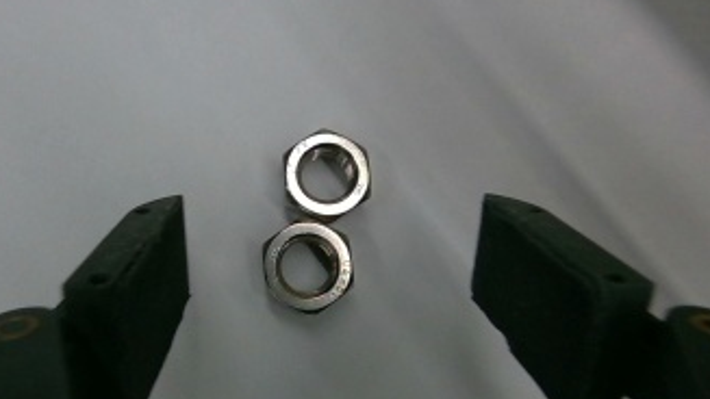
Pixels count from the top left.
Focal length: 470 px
Can I get the width of the small pale nut at (326, 148)? Give it in cm.
Maybe 2.2 cm.
